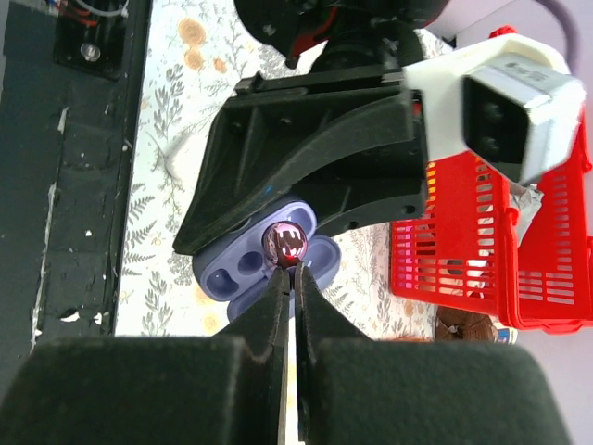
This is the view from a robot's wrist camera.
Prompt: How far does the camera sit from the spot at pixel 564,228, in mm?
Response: Measured from the camera, the spot at pixel 564,228 is 681 mm away.

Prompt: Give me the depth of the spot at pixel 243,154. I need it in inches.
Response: Along the camera's viewing axis, the spot at pixel 243,154 is 7.0 in out.

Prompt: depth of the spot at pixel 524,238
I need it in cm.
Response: The spot at pixel 524,238 lies at roughly 73.5 cm from the camera.

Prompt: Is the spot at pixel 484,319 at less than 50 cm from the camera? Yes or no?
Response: No.

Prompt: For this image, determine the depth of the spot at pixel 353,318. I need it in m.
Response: In this image, the depth of the spot at pixel 353,318 is roughly 0.625 m.

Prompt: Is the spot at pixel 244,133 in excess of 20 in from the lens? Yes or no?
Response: No.

